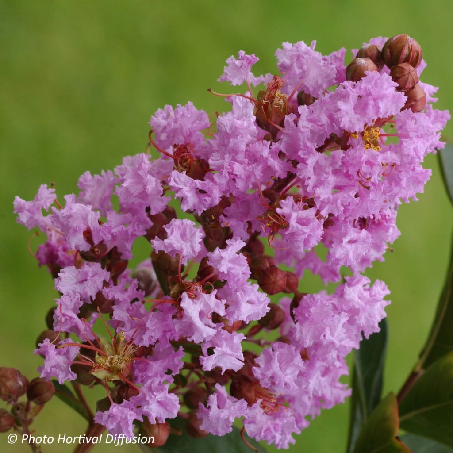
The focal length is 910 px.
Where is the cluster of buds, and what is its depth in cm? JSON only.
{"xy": [397, 64], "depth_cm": 20.8}
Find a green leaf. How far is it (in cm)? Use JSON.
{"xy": [70, 399], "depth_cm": 23.1}
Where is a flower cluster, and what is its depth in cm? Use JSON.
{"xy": [239, 244], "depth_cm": 20.3}
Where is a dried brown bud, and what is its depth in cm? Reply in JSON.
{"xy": [401, 51], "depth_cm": 20.6}
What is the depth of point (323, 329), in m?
0.213
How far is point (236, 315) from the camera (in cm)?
20.0
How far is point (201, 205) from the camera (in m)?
0.206
